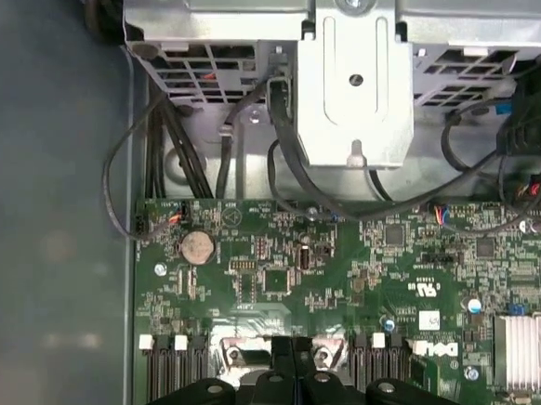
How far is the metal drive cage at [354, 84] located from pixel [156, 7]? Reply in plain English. About 8.9 cm, straight-line.
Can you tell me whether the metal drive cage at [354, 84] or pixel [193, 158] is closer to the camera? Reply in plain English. The metal drive cage at [354, 84] is closer.
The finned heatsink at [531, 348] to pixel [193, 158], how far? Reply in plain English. Approximately 23.9 cm.
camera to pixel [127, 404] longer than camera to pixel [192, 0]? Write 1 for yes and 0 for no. 1
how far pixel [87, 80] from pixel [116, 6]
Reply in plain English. Close to 3.6 cm.
